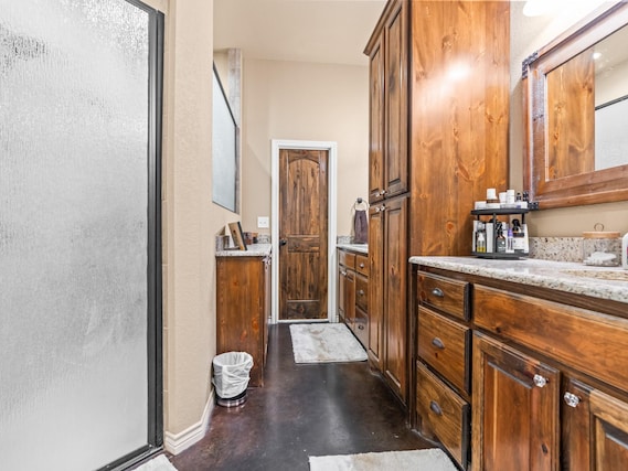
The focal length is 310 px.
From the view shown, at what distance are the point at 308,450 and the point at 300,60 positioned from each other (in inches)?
152

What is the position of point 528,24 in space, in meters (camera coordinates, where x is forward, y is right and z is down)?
(1.67, 1.14, -1.12)

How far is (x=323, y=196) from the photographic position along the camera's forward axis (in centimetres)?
389

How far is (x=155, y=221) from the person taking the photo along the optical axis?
148 centimetres

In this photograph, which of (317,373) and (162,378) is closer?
(162,378)

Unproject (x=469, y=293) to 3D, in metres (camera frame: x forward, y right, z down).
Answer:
(1.24, 0.61, 0.23)

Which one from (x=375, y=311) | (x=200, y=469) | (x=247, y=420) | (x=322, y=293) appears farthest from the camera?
(x=322, y=293)

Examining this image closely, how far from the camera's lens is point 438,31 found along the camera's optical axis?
1.67 meters

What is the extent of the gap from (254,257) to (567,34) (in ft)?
6.51

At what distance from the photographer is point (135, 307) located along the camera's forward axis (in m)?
1.42

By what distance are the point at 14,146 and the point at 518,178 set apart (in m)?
2.23

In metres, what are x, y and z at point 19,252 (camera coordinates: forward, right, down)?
(1.05, -1.00, 0.06)

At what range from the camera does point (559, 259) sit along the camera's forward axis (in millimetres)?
1489

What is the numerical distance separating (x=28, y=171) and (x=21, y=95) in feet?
0.83

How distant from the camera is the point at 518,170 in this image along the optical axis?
5.65ft

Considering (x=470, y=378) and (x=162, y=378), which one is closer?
(x=470, y=378)

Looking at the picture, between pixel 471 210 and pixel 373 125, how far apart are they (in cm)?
102

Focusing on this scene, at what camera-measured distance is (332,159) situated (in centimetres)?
383

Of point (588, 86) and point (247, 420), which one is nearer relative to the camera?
point (588, 86)

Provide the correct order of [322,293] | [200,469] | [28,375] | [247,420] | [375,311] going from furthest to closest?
[322,293] > [375,311] > [247,420] > [200,469] > [28,375]

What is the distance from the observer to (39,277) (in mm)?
1098

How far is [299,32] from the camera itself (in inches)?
127

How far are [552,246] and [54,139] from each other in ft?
7.13
